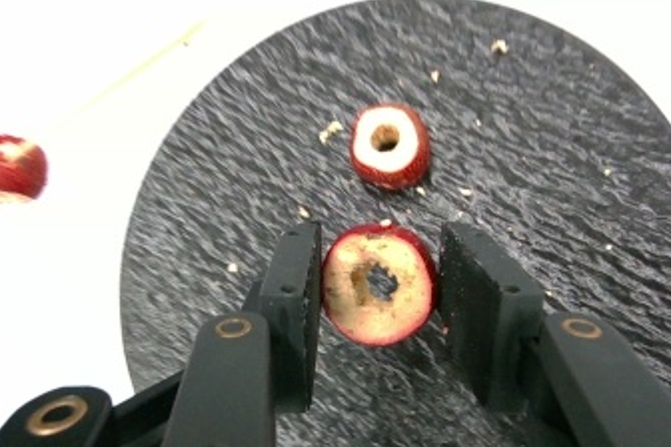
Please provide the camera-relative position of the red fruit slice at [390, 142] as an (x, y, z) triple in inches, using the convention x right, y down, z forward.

(0.7, -1.2, 6.3)

